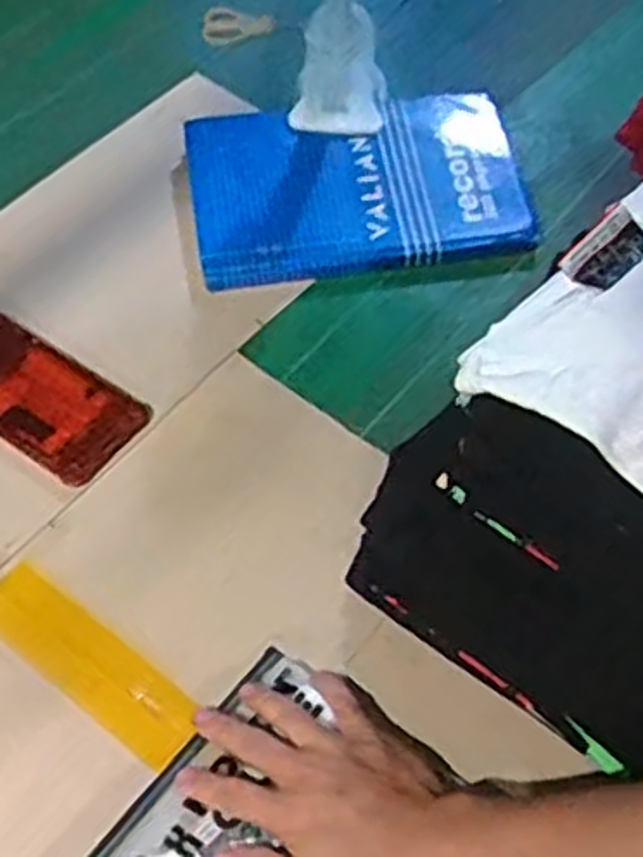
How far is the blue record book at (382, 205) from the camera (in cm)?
88.0
